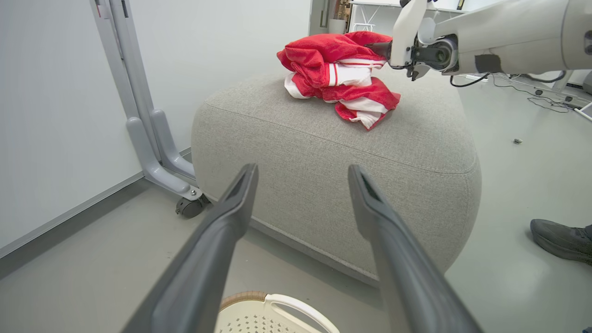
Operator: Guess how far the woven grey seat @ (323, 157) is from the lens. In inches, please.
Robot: 13.9 in
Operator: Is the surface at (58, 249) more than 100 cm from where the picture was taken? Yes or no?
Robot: No
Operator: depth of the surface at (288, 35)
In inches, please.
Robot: 44.1 in
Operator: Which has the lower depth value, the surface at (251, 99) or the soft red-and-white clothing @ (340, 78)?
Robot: The soft red-and-white clothing @ (340, 78)
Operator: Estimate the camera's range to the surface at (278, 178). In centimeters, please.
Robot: 39.2 cm
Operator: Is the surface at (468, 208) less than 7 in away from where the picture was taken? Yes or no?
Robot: No
